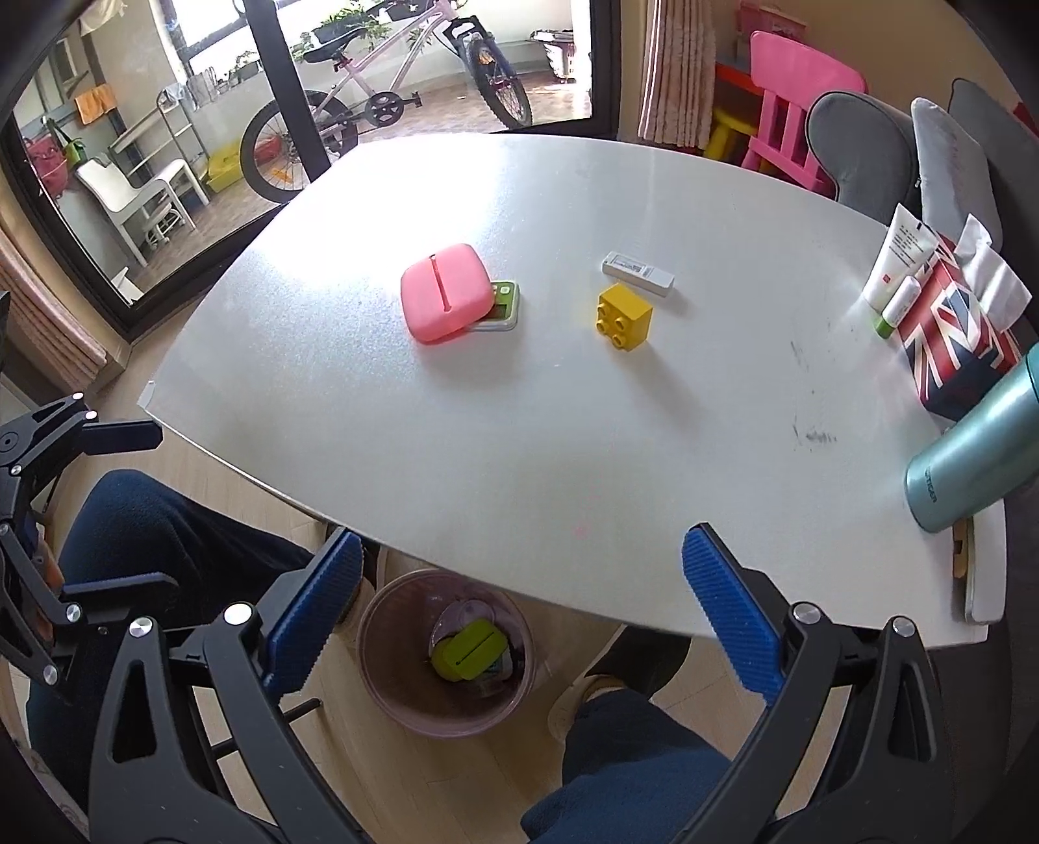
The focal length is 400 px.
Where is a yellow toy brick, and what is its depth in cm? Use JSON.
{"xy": [624, 319], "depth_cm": 24.0}
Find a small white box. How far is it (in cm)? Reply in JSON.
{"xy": [637, 265], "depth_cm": 29.0}
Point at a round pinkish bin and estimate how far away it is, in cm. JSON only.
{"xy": [390, 650], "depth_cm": 45.9}
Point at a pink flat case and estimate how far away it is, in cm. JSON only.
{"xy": [445, 293], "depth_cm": 27.5}
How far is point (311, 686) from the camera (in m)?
0.538
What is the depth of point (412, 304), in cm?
28.1
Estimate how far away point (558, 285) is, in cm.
29.8
